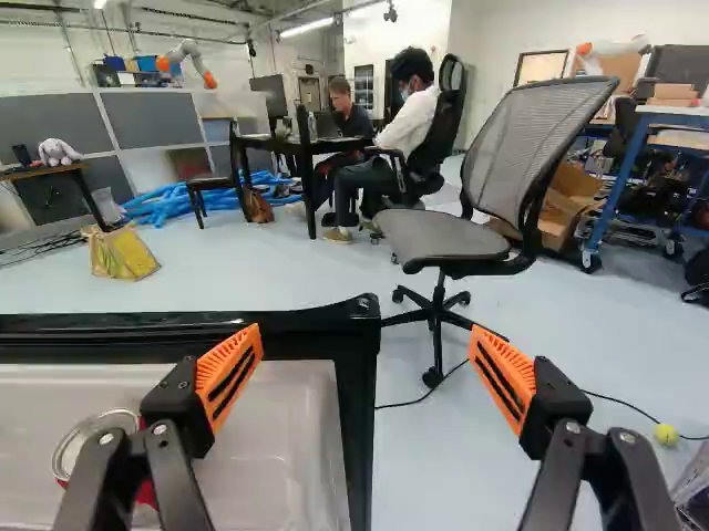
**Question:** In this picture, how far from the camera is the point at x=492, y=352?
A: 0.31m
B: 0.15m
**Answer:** B

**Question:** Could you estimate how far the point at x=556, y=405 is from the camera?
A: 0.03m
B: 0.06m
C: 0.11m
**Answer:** C

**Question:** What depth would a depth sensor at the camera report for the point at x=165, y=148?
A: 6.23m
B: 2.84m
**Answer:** B

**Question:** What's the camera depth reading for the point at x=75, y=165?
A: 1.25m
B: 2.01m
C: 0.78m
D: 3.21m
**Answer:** B

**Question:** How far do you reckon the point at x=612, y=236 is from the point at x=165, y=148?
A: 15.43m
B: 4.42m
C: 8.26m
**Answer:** B

